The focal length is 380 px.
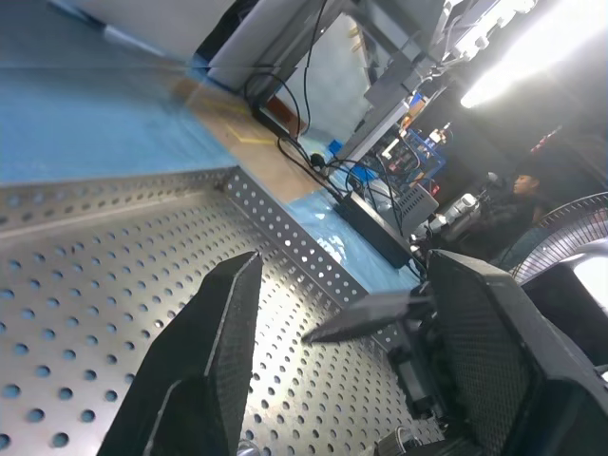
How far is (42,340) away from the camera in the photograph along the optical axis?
0.174 metres

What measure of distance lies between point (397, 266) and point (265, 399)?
0.628 m

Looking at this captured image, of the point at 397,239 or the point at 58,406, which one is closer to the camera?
the point at 58,406

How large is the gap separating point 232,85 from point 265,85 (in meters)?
0.106

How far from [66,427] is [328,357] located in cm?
23.2

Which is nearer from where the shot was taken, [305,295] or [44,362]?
[44,362]

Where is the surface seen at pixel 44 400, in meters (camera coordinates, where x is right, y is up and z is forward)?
(-0.110, -0.073, 0.156)

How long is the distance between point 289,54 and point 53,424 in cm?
106.3

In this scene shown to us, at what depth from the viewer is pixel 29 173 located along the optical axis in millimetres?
252

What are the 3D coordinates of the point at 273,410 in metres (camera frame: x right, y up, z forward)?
(-0.021, -0.122, 0.249)

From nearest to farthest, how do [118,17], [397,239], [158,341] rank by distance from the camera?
[158,341] → [118,17] → [397,239]

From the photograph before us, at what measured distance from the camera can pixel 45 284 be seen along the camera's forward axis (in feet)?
0.646

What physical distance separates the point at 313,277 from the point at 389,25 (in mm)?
745

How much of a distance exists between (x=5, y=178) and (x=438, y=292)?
266 millimetres

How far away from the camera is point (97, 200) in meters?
0.261

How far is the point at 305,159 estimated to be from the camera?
1.017 meters

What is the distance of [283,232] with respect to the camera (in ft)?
1.529

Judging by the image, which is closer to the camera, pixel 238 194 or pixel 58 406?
pixel 58 406

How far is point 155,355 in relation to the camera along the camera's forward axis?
0.067 meters

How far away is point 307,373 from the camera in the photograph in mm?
307

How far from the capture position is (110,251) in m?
0.251

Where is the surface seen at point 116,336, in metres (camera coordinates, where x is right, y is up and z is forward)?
(-0.104, -0.060, 0.205)

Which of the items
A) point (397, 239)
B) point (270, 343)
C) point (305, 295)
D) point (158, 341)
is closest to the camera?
point (158, 341)
